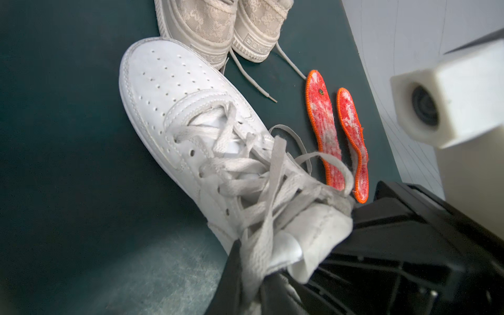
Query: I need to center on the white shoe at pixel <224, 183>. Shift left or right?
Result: Left
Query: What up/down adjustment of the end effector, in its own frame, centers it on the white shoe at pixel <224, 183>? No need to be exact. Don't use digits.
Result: Up by two centimetres
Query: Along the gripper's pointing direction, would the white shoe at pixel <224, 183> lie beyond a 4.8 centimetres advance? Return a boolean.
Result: False
